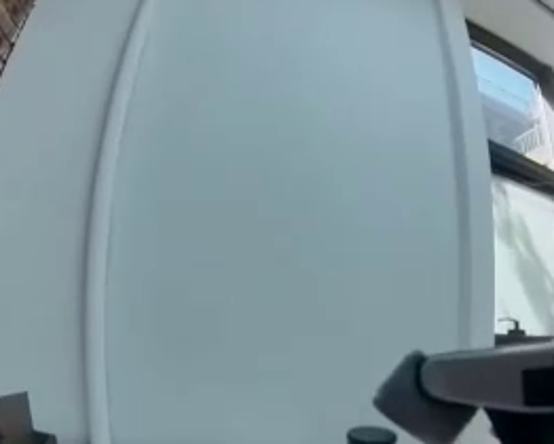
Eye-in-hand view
From this vantage point, how far off is pixel (161, 333), in centimetres? No need to be exact.
Answer:
Approximately 60cm
What's the distance between pixel (407, 214) and pixel (161, 333), in centimetres? No need to be exact.
Answer:
Approximately 64cm
Find the distance between pixel (127, 244) and pixel (91, 201). Report lengths in centimetres. No need to be exact.
Answer:
Approximately 12cm
